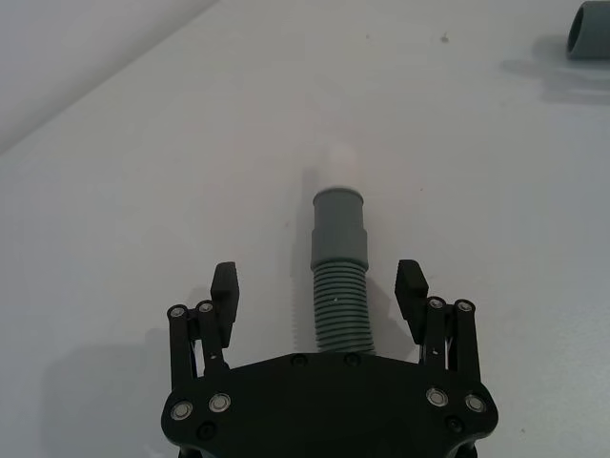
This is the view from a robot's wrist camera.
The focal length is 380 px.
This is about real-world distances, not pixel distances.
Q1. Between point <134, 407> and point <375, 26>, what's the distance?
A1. 28.5cm

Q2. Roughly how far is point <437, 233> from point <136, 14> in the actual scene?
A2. 29.3cm

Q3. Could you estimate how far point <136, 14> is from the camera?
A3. 30.3cm

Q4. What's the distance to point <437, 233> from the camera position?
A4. 19.4cm

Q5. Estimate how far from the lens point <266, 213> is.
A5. 21.6cm

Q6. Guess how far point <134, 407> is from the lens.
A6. 17.8cm

